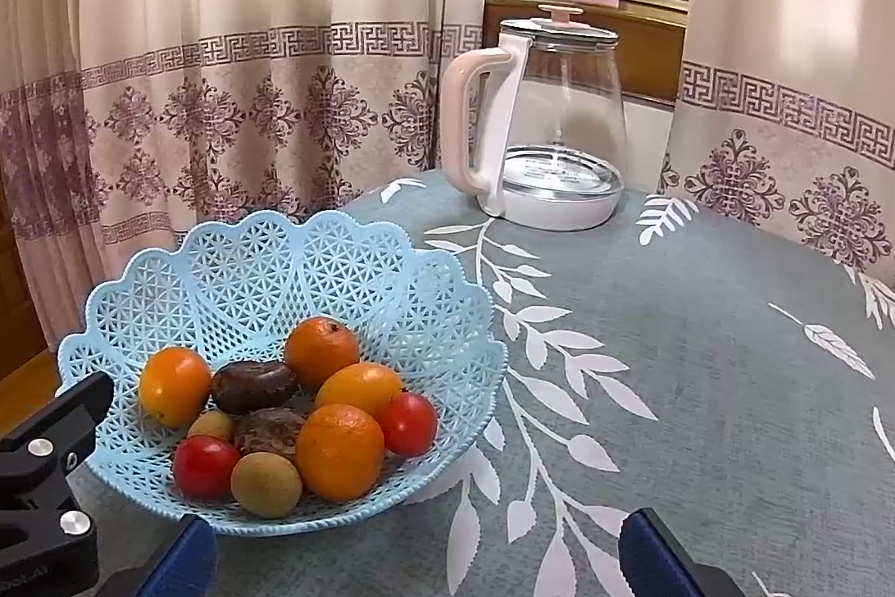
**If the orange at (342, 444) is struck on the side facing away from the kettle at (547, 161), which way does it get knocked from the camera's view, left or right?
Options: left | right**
right

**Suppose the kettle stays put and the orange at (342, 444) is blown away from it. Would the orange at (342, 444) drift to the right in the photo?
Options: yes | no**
no

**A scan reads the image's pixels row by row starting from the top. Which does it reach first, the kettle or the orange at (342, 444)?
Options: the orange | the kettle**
the kettle

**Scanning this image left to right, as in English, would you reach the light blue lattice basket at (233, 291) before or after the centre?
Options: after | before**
before

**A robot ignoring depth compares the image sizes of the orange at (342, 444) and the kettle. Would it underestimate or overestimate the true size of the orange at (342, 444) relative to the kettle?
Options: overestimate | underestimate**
overestimate

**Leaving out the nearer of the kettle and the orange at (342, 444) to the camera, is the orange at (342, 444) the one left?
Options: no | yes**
no

